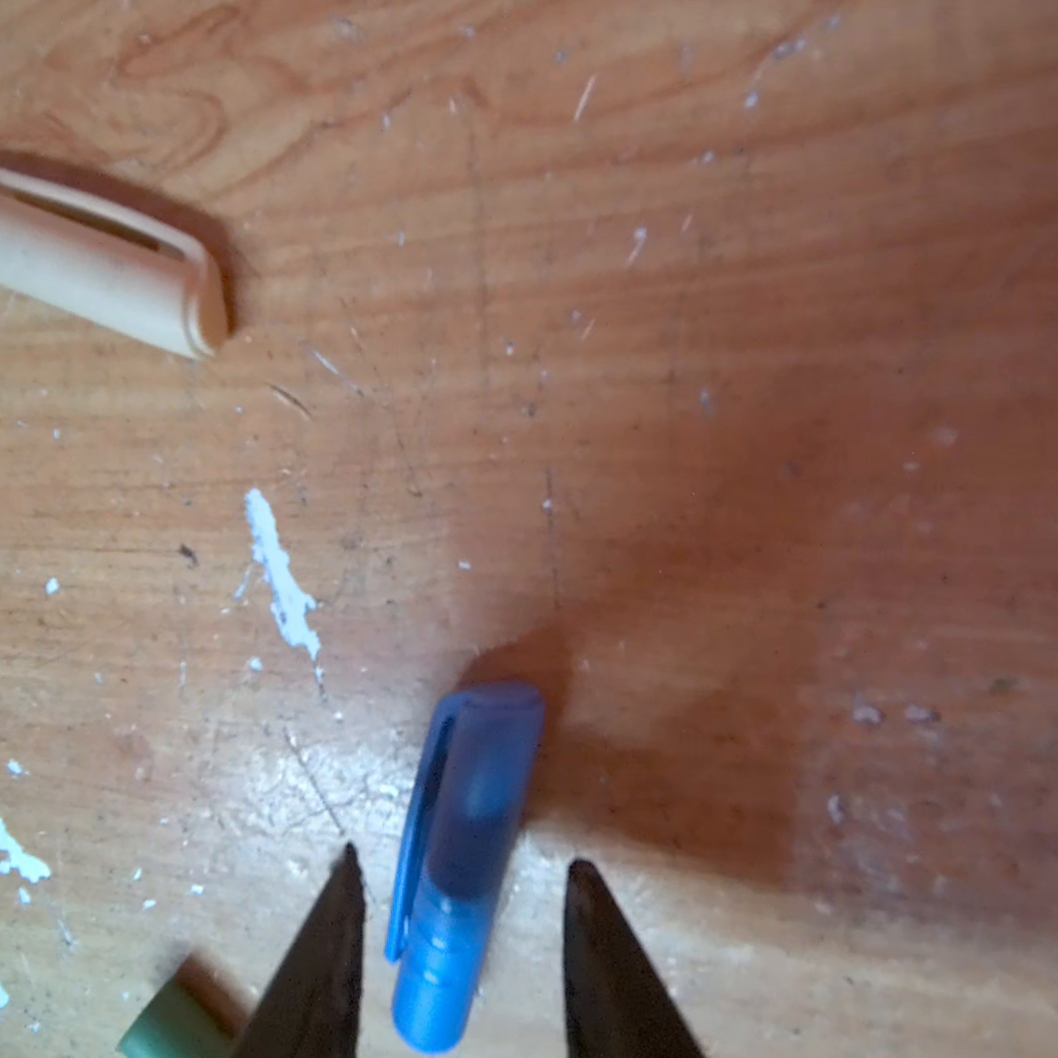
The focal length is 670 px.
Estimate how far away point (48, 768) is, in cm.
13.7
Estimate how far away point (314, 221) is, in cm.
10.5
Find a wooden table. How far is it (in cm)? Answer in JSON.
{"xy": [983, 245], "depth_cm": 8.2}
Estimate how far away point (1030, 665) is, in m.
0.087
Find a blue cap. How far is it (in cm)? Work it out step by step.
Position in the image: (466, 867)
Edge pixels: (412, 1048), (495, 684)
Size in pixels = √((495 − 412)² + (1048 − 684)²) = 373 px
True size ≈ 5.7 cm
Distance from the camera = focal length × true size / size in pixels = 670 × 5.7 / 373 = 10.2 cm
